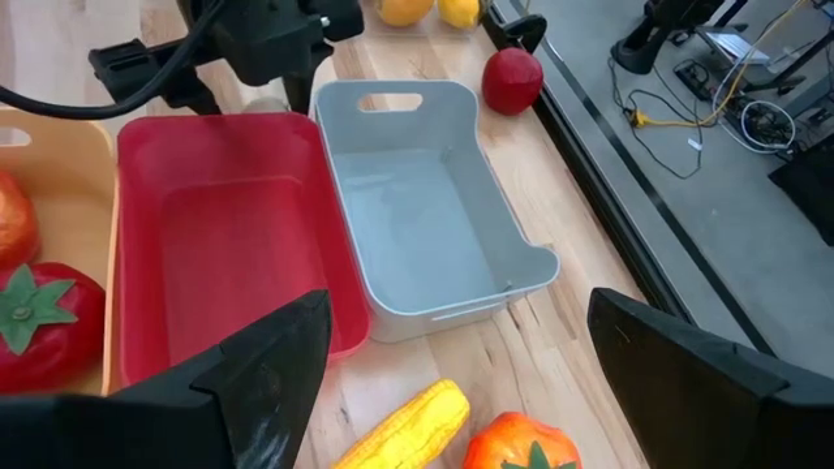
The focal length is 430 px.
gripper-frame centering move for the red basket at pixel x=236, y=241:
0.150 meters left and 0.058 meters down.
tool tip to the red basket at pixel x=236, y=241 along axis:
0.199 meters.
